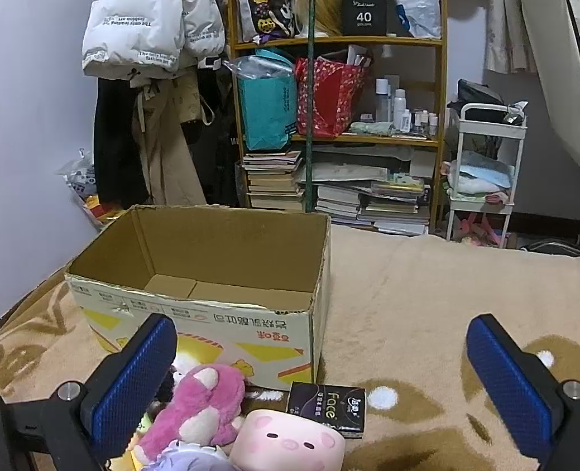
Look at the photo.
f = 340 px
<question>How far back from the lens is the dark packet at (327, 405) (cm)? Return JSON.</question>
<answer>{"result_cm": 25.7}</answer>
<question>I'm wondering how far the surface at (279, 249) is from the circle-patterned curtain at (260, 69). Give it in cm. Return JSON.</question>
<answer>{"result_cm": null}</answer>
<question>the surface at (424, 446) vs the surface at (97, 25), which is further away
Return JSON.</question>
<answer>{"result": "surface at (97, 25)"}</answer>
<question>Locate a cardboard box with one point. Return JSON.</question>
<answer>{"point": [212, 292]}</answer>
